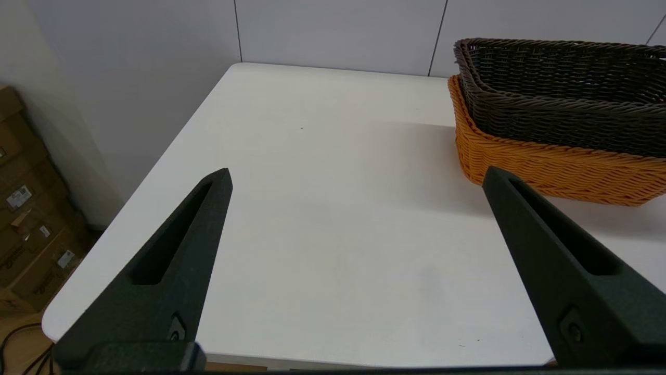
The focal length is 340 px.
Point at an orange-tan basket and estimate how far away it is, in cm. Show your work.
Position in the image: (579, 173)
Endpoints: (456, 125), (646, 201)
Span in pixels = √((646 − 456)² + (201 − 125)²) = 205 px
Physical span ≈ 25.7 cm
Depth = focal length × physical span ÷ span in pixels = 340 × 25.7 ÷ 205 = 42.6 cm
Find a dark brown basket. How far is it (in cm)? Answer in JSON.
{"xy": [590, 87], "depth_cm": 50.5}
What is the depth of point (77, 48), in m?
0.688
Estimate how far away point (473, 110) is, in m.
0.408
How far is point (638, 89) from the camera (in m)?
0.493
